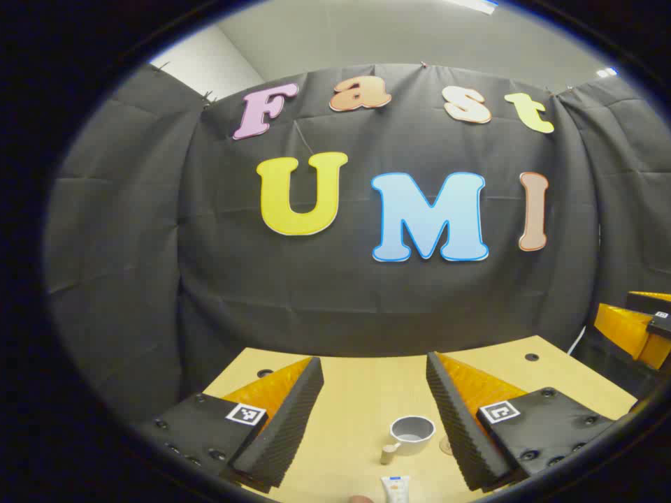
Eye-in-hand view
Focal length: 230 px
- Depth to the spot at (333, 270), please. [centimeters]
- 65.3 centimeters
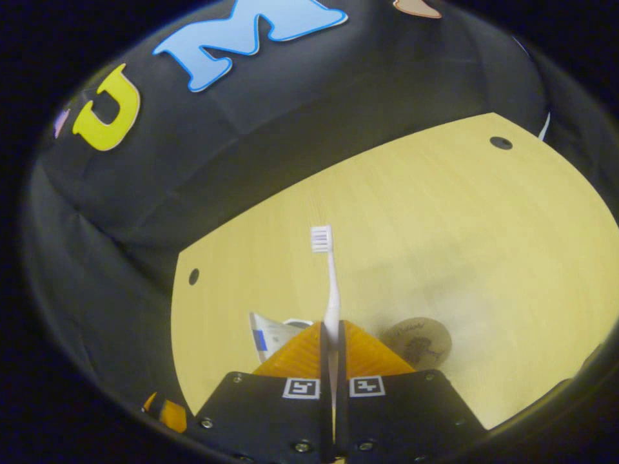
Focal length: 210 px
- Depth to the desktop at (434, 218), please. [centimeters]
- 26.2 centimeters
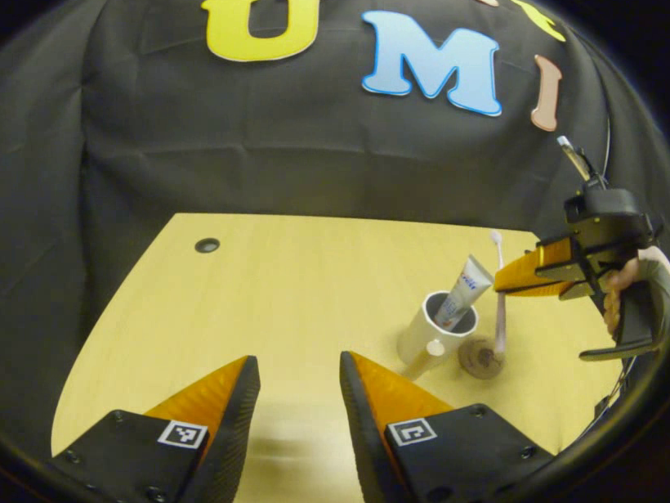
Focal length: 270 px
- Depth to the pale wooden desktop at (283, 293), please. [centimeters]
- 43.7 centimeters
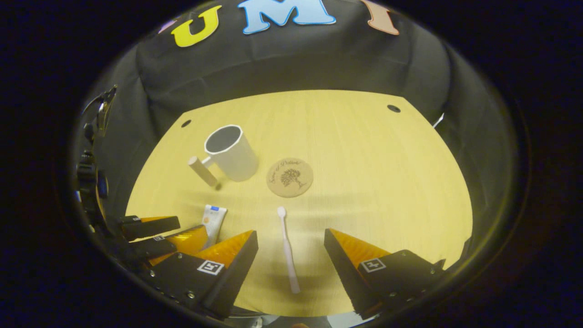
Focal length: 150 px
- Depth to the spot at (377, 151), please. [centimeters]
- 27.1 centimeters
